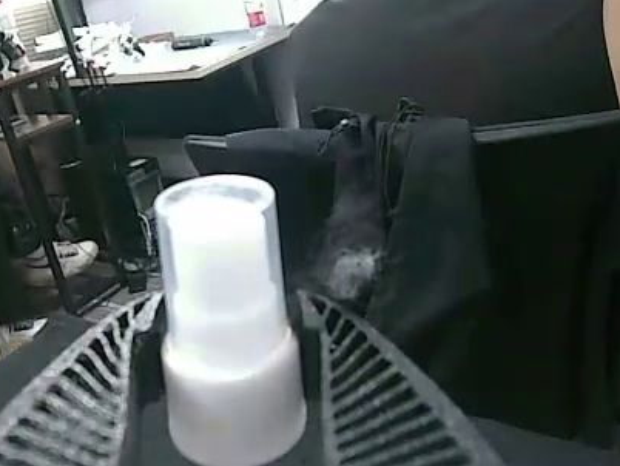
Question: What's the 3D distance the point at (512, 327) to the point at (242, 142)?
Answer: 320 mm

Question: Tell me if the point at (122, 278) is farther away than the point at (202, 329). Return a boolean.
Answer: true

Question: For this image, determine the depth of the point at (512, 327).
Answer: 704 mm

Question: Work out how far the point at (264, 429) is from the camera's viewpoint.
Answer: 123 mm

Question: Compute the depth of the point at (5, 349) in camera coordinates.
Answer: 1975 mm

Question: What's the 3D distance the point at (202, 329) to the point at (62, 59)?
Answer: 2348 mm

Question: Work out how far the point at (62, 59) is from the camera's viewpoint.
Answer: 2244 mm

Question: Tell me if the point at (242, 142) is nearer to the camera than 300 mm. Return a boolean.
Answer: false

